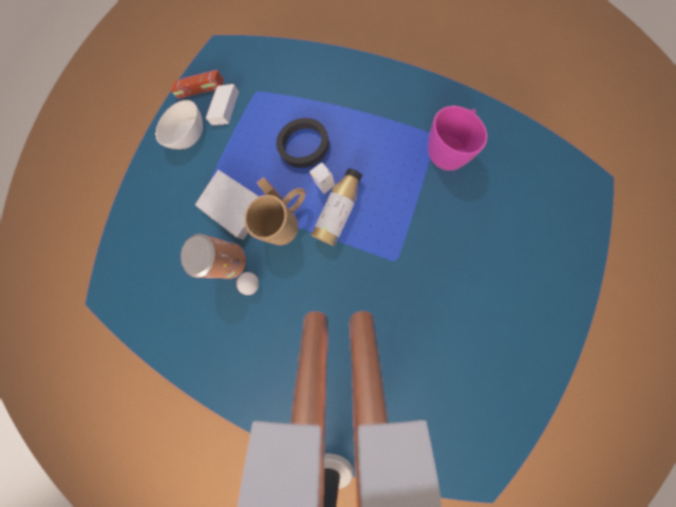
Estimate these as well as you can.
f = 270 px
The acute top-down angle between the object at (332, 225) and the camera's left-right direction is 65 degrees.
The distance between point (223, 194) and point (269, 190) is 11.5 centimetres.
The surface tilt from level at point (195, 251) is 0 degrees.
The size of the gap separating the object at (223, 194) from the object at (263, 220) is 1.6 centimetres.
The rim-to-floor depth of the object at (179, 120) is 5.0 centimetres.
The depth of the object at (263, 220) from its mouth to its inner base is 8.2 centimetres.
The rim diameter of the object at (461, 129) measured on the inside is 8.9 centimetres.
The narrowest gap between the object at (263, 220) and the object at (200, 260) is 4.9 centimetres.
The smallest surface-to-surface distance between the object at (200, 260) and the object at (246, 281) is 0.9 centimetres.
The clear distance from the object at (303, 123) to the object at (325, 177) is 3.1 centimetres.
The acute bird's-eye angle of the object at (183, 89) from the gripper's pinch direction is 4 degrees.
